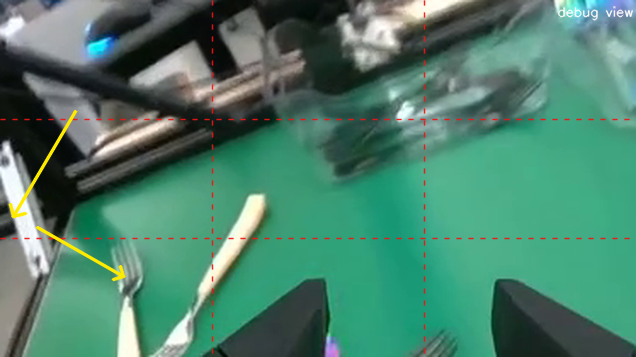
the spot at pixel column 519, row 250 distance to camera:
38.3 cm.
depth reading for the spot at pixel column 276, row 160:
60.1 cm.
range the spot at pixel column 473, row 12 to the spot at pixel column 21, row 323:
60.2 cm.
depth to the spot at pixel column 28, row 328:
53.6 cm.
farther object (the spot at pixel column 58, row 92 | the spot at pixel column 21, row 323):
The spot at pixel column 58, row 92.
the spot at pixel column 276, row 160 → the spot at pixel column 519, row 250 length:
29.7 cm.
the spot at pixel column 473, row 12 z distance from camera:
66.9 cm.
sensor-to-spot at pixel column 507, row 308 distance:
9.2 cm.
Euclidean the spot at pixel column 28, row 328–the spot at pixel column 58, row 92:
28.6 cm.
